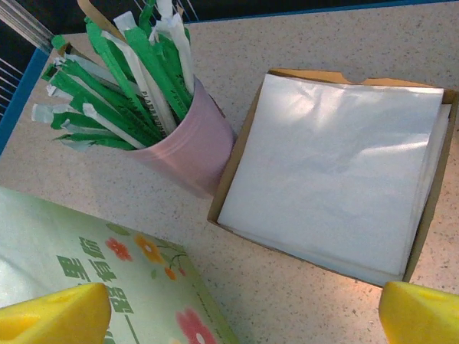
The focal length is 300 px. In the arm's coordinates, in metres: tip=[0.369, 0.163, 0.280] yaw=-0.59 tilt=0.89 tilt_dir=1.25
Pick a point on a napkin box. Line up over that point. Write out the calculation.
Napkin box: pixel (331, 76)
Going straight down, the gripper lands at: (321, 305)
Gap right in the image: about 0.044 m
Gap up in the image: about 0.254 m
Image right, in the arm's axes = (cos(yaw), sin(yaw)) = (cos(-0.59), sin(-0.59)) = (0.831, -0.556)
Image up, in the arm's axes = (-sin(yaw), cos(yaw)) = (0.556, 0.831)
Move = gap right * image right + gap up * image up = 0.044 * (0.831, -0.556) + 0.254 * (0.556, 0.831) = (0.178, 0.187) m
Target = tip + move = (0.369, 0.163) + (0.178, 0.187) = (0.547, 0.350) m
Distance to move = sqrt(0.178^2 + 0.187^2) = 0.258 m
Lined up before moving (within 0.02 m)? 0.258 >= 0.02, so no
